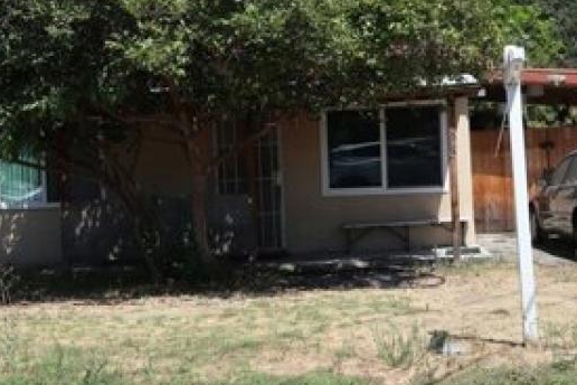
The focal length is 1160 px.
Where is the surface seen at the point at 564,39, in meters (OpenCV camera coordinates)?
(7.39, -4.09, 30.64)

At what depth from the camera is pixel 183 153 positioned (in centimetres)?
1708

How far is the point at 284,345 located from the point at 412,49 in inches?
170

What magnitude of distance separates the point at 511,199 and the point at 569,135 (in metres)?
2.26

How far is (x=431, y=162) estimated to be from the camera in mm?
17044

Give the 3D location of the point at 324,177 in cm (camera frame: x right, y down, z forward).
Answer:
(53, -22, 1699)

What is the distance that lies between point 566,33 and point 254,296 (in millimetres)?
20320

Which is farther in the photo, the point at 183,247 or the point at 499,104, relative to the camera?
the point at 499,104

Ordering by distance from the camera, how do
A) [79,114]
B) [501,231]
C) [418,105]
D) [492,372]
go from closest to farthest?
1. [492,372]
2. [79,114]
3. [418,105]
4. [501,231]

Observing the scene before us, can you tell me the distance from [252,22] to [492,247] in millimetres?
7603

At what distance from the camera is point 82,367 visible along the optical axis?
9.00 meters

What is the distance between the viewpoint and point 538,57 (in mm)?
22803

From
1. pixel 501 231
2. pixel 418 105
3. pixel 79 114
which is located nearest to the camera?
pixel 79 114

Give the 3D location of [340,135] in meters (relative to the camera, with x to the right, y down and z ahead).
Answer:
(0.77, -0.83, 17.06)

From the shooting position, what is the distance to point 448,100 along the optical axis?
53.5 feet

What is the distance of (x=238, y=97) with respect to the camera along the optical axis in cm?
1265

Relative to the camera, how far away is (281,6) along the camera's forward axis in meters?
11.4

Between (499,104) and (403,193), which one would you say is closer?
(403,193)

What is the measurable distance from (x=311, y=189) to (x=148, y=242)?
10.4 feet

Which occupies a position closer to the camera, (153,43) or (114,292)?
(153,43)

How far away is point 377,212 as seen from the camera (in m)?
17.0

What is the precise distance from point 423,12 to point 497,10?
1615mm

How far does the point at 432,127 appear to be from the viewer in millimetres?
17096
